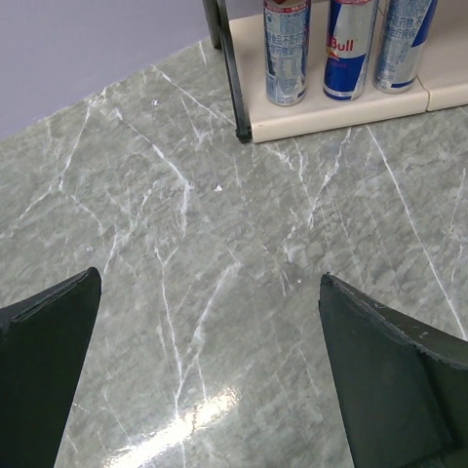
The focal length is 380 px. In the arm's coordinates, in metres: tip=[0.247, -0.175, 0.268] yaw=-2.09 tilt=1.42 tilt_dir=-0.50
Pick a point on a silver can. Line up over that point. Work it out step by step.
Silver can: pixel (287, 17)
Going straight down, the gripper lands at: (251, 391)
Error right in the picture ≈ 0.058 m
Error up in the picture ≈ 0.346 m
Picture right, in the arm's axes = (cos(yaw), sin(yaw)) = (cos(-2.09), sin(-2.09)) = (-0.496, -0.868)
Picture up, in the arm's axes = (-sin(yaw), cos(yaw)) = (0.868, -0.496)
Move = error right × picture right + error up × picture up = 0.058 × (-0.496, -0.868) + 0.346 × (0.868, -0.496) = (0.272, -0.222) m
Target = tip + move = (0.247, -0.175) + (0.272, -0.222) = (0.519, -0.397) m
Distance to move = √(0.272² + (-0.222)²) = 0.351 m
Lined up to begin with (within 0.02 m)? 0.351 ≥ 0.02, so no
